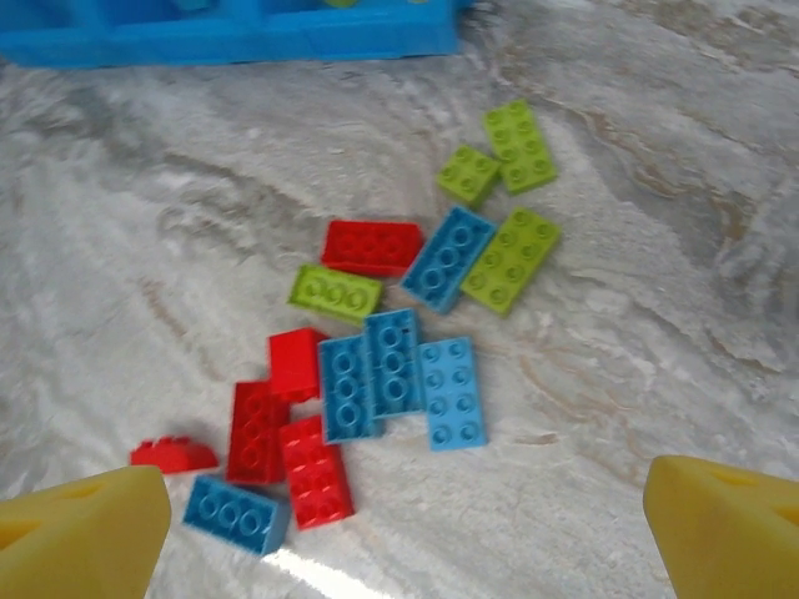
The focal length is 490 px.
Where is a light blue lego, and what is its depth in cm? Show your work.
Position in the image: (433, 277)
Endpoints: (423, 301), (472, 213)
Apparent size = √((472 - 423)² + (301 - 213)²) = 101 px
Physical size ≈ 6.4 cm
Distance = focal length × physical size / apparent size = 490 × 6.4 / 101 = 31.0 cm
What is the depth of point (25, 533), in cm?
6.9
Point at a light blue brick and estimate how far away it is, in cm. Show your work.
Position in the image: (456, 427)
Endpoints: (442, 341), (459, 448)
Apparent size = √((459 - 442)² + (448 - 341)²) = 108 px
Physical size ≈ 6.2 cm
Distance = focal length × physical size / apparent size = 490 × 6.2 / 108 = 28.1 cm
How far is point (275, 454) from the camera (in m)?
0.307
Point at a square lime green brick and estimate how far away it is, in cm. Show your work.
Position in the image: (470, 174)
Endpoints: (448, 161), (490, 189)
Apparent size = √((490 - 448)² + (189 - 161)²) = 50 px
Physical size ≈ 3.4 cm
Distance = focal length × physical size / apparent size = 490 × 3.4 / 50 = 33.3 cm
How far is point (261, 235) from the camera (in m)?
0.377
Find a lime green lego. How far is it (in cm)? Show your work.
Position in the image: (526, 237)
Endpoints: (481, 302), (539, 217)
Apparent size = √((539 - 481)² + (302 - 217)²) = 103 px
Physical size ≈ 6.4 cm
Distance = focal length × physical size / apparent size = 490 × 6.4 / 103 = 30.4 cm
